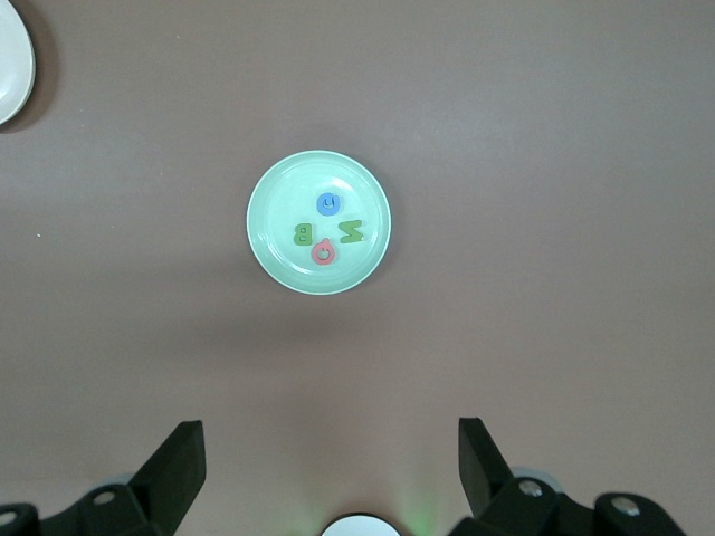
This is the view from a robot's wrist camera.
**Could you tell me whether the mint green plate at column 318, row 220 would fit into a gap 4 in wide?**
no

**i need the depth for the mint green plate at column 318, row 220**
about 24.2 in

